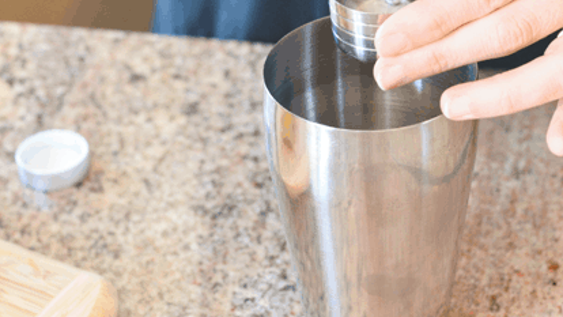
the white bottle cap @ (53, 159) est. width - 1.4 inches
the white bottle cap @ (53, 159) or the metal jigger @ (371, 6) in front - the metal jigger
